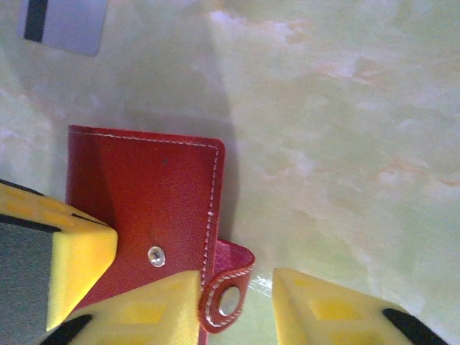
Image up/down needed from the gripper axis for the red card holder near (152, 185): up
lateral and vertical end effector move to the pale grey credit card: left: 84 millimeters, up: 81 millimeters
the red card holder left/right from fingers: left: 34 millimeters
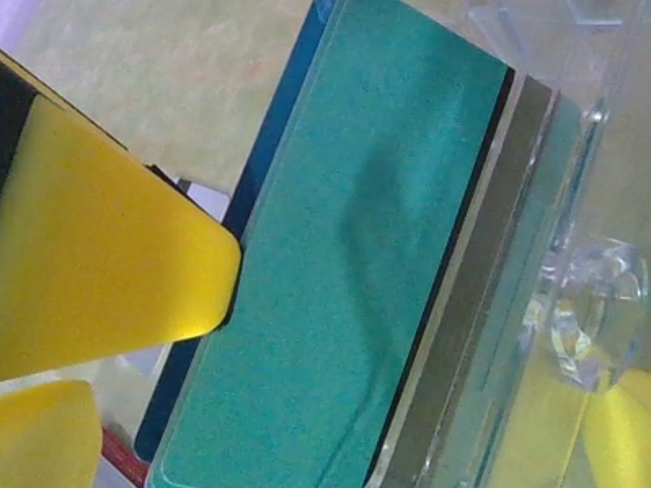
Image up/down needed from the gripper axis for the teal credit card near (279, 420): down
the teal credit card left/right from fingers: left: 10 millimeters
